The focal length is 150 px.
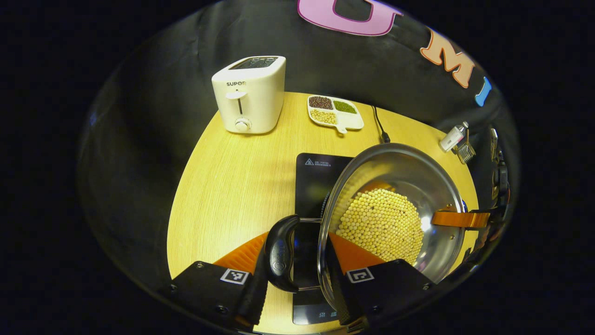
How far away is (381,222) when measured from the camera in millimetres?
176

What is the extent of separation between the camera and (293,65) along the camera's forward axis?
340 millimetres

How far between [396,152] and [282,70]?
29.1 centimetres

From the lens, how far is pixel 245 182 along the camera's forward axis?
0.827 ft

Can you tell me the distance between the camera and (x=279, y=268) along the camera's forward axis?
3.58 inches

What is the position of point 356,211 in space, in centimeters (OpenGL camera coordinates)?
(7.9, -6.4, -18.2)

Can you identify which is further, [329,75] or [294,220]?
[329,75]

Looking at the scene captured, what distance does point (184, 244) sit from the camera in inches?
6.68

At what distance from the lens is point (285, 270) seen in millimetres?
91

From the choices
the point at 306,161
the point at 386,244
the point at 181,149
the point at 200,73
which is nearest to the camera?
the point at 386,244

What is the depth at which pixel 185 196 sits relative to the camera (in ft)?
0.72

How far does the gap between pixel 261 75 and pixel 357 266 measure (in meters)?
0.29

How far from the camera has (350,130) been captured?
35.8 cm

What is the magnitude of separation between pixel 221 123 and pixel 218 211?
9.67 inches

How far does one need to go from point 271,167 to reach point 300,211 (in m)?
0.12

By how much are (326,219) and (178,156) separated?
523 mm

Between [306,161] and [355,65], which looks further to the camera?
[355,65]

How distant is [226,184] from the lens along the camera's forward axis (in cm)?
24.5

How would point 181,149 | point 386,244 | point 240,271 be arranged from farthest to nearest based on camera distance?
point 181,149
point 386,244
point 240,271

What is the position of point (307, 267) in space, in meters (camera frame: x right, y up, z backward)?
(0.013, -0.146, -0.156)

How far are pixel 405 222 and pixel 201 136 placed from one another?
46.5 cm

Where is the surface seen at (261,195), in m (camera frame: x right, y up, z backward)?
(-0.061, -0.049, -0.243)

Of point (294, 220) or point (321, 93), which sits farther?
point (321, 93)
